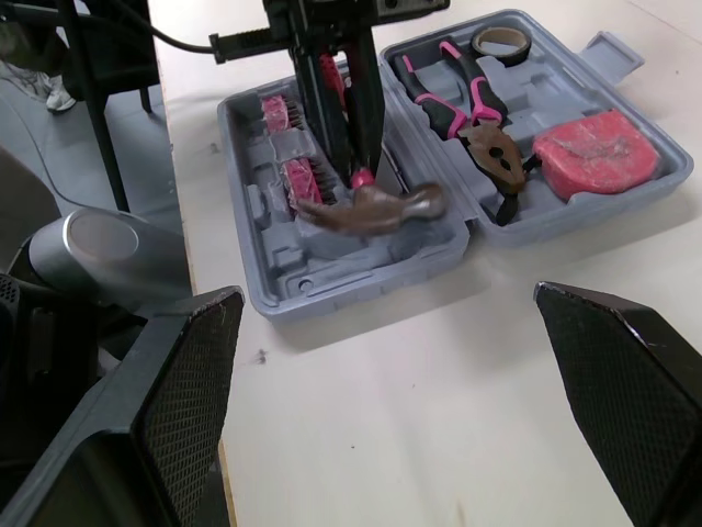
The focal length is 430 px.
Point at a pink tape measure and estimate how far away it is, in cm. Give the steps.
Location: (599, 149)
Endpoints: (543, 172), (648, 141)
Span in the image = √((648 - 543)² + (172 - 141)²) = 109 px
True span ≈ 5.9 cm
Depth = focal length · true span / span in the image = 430 · 5.9 / 109 = 23.3 cm
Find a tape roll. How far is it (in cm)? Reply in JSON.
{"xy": [506, 45], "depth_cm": 33.3}
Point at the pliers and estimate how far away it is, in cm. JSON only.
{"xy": [478, 110], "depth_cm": 27.7}
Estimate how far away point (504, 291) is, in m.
0.22
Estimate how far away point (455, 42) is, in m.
0.34
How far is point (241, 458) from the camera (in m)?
0.20
